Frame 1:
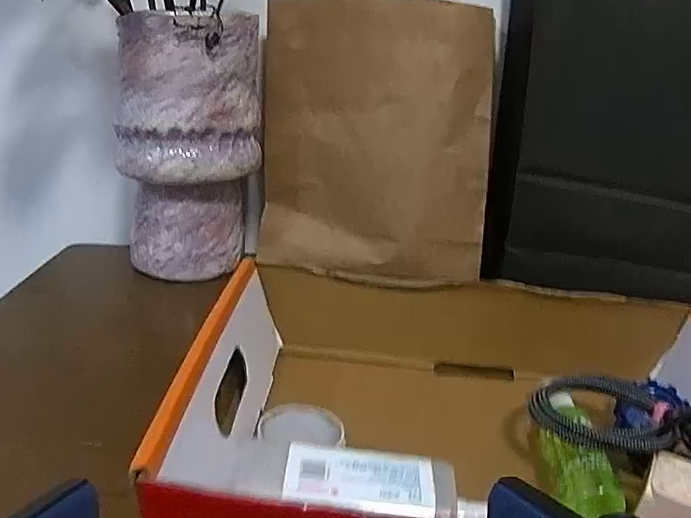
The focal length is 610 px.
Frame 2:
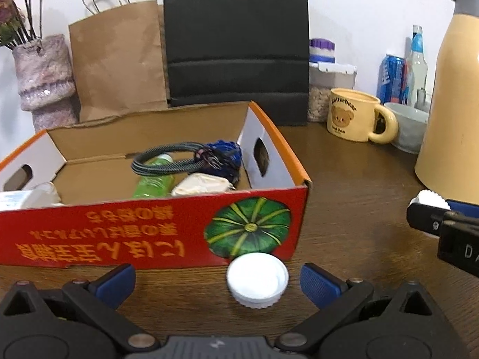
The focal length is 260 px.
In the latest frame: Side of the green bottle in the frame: left.
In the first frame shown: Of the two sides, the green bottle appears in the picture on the right.
